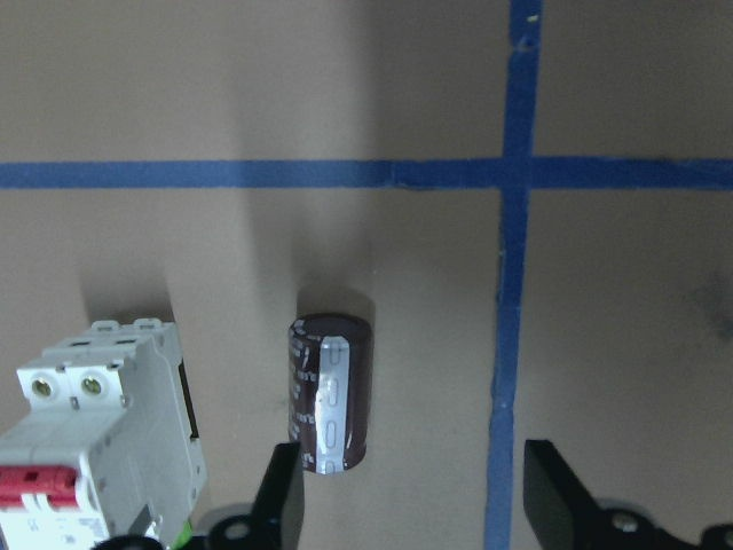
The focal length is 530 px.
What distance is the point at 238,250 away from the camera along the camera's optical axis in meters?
0.198

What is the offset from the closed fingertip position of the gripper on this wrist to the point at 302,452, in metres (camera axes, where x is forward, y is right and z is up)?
(0.026, -0.036, -0.004)

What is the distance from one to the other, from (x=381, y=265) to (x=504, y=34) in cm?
8.7

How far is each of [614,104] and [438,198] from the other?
64 millimetres

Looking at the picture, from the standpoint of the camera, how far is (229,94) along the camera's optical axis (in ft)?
0.596

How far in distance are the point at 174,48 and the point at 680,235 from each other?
0.606 ft

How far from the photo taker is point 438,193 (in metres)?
0.186

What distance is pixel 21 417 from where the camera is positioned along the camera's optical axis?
228 millimetres

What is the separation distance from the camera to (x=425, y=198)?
0.612 feet

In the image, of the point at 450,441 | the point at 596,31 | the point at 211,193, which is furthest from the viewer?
the point at 450,441

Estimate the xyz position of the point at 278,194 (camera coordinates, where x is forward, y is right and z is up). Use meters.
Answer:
(0.190, -0.033, 0.029)

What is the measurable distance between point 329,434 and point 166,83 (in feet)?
0.438

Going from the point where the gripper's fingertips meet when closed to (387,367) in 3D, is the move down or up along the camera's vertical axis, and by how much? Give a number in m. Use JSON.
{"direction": "up", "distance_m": 0.022}

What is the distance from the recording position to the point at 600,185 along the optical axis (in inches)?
7.09

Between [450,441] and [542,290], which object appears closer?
[542,290]

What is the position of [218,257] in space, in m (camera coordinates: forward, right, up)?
(0.199, -0.058, 0.006)

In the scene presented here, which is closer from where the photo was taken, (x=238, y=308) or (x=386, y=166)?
(x=386, y=166)

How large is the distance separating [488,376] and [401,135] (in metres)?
0.096

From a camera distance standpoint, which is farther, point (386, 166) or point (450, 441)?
point (450, 441)

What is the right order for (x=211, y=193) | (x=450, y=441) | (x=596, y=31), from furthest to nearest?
(x=450, y=441) → (x=211, y=193) → (x=596, y=31)

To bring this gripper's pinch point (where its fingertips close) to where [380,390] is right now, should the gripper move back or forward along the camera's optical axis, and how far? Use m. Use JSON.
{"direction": "forward", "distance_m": 0.049}

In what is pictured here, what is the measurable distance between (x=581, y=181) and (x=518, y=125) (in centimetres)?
2.9

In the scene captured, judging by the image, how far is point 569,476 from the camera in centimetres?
13.0

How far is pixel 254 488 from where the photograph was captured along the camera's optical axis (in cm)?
22.8

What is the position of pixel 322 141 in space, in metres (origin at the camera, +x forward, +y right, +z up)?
(0.184, -0.017, 0.046)

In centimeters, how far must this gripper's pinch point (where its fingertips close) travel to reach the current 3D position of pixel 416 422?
5.2

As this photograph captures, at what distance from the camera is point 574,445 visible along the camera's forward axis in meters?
0.210
